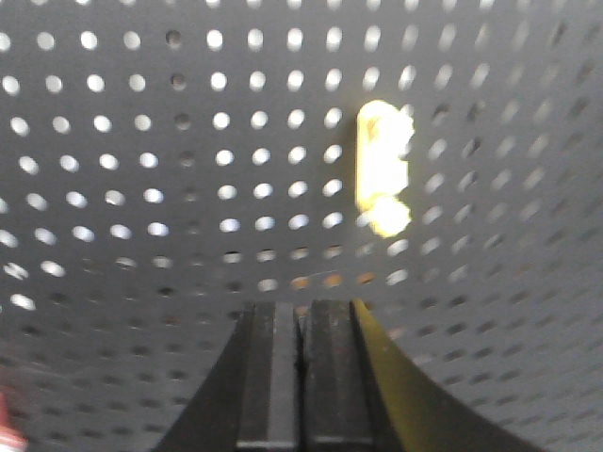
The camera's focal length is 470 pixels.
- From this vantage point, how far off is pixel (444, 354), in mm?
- 248 mm
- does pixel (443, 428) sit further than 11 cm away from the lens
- No
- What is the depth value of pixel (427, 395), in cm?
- 7.6 cm
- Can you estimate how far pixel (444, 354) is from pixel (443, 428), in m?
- 0.194 m
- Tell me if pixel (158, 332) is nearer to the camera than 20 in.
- Yes
